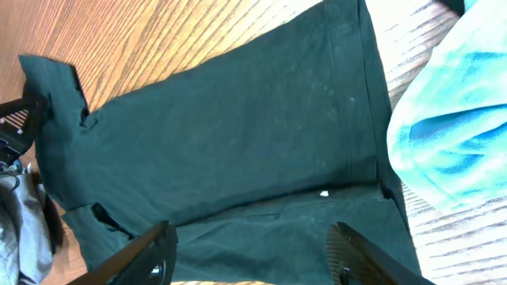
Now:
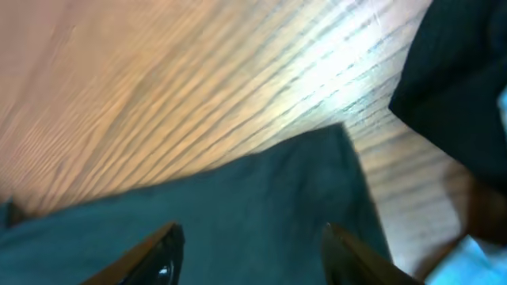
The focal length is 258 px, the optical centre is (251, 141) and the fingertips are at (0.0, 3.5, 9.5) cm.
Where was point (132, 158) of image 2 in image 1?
[166, 53]
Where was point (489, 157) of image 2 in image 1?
out of view
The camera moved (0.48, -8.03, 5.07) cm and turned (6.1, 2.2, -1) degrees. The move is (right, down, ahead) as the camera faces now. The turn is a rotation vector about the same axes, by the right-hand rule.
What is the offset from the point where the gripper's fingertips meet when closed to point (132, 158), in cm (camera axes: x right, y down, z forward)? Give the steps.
Same point in image 1: (166, 53)
Lens distortion: small
Without the rotation = (166, 53) rotated by (-6.1, -2.2, 1) degrees = (159, 80)
Shift in y = 80 - 158 = -78 px
Pixels from centre = 80 - 141 = -61 px
Depth = (focal length × move down - pixels from centre × move ahead) / shift = (258 × (-8.03) - (-61) × 5.07) / (-78) = (-2071.74 - (-309.27)) / (-78) = -1762.47 / (-78) = 22.6 cm
Right of the camera = (x - centre x) × depth / focal length = (132 - 251) × 22.6 / 258 = -10.4 cm
Down from the camera = (y - centre y) × depth / focal length = (158 - 141) × 22.6 / 258 = 1.5 cm
Offset = (right, down, depth) - fingertips = (-10.4, 1.5, 22.6) - (0.0, 3.5, 9.5) = (-10.4, -2.0, 13.1) cm
Between the fingers? no
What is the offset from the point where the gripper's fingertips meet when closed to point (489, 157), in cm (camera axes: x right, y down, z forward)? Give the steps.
Same point in image 1: out of view, so can't triangulate
Depth by eye ≈ 10.6 cm
Right of the camera = (x - centre x) × depth / focal length = (489 - 251) × 10.6 / 258 = 9.8 cm
Down from the camera = (y - centre y) × depth / focal length = (157 - 141) × 10.6 / 258 = 0.7 cm
Offset = (right, down, depth) - fingertips = (9.8, 0.7, 10.6) - (0.0, 3.5, 9.5) = (9.8, -2.8, 1.1) cm
Between the fingers? no
